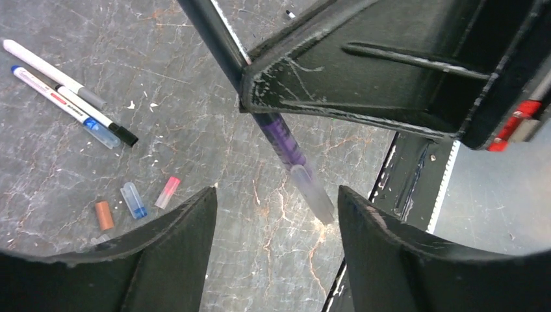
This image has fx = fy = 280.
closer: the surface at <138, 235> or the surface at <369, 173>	surface at <138, 235>
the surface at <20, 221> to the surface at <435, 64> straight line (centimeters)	38.6
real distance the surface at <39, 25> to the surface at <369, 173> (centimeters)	47.8
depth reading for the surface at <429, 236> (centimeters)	8.3
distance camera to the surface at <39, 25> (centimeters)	32.9
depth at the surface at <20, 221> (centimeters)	28.7
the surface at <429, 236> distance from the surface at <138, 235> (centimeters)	8.7
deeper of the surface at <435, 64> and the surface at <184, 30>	surface at <184, 30>
